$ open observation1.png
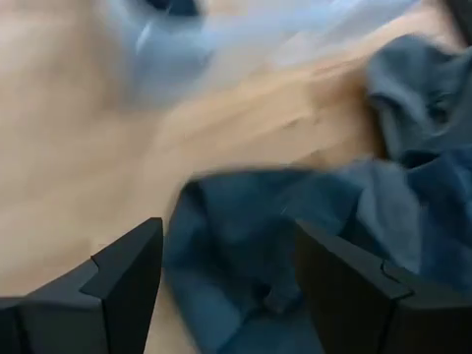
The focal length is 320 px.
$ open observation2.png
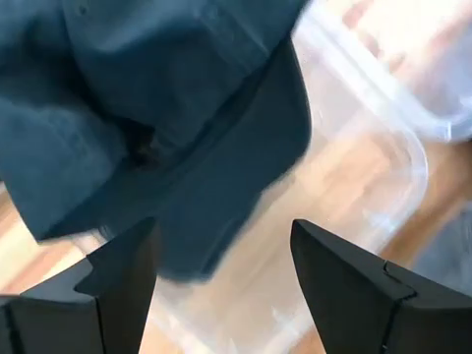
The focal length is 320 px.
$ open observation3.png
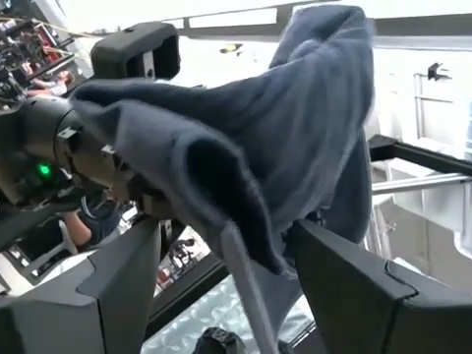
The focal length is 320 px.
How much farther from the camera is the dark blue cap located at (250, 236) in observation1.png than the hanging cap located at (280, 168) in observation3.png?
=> 0.141 metres.
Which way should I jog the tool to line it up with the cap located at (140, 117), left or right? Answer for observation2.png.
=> Left.
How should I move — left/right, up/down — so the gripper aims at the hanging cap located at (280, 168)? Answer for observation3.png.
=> Right: 0.019 metres, then up: 0.019 metres.
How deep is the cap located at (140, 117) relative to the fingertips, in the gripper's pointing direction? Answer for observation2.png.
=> 0.096 metres.
